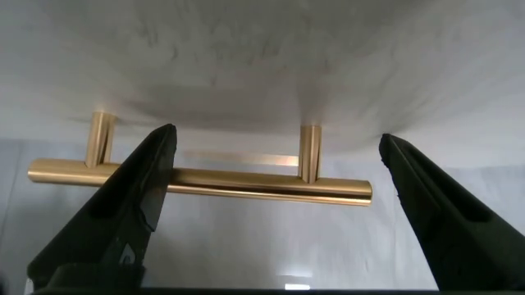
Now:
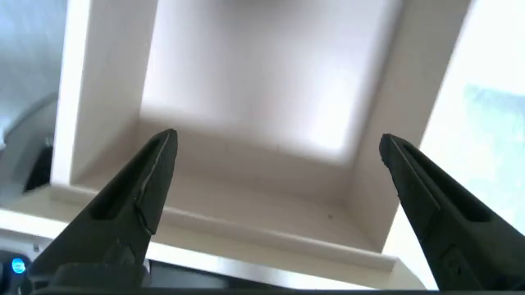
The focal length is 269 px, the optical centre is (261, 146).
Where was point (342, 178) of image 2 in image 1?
out of view
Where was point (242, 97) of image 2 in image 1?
out of view
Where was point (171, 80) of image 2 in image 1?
out of view
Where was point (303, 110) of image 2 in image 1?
out of view
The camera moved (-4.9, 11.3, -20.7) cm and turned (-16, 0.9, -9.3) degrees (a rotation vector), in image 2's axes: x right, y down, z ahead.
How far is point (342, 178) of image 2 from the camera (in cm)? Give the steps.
In image 1: out of view, so can't triangulate
Estimated depth ≈ 40.3 cm
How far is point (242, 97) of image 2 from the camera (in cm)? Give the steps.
In image 1: out of view, so can't triangulate
Estimated depth ≈ 37.6 cm
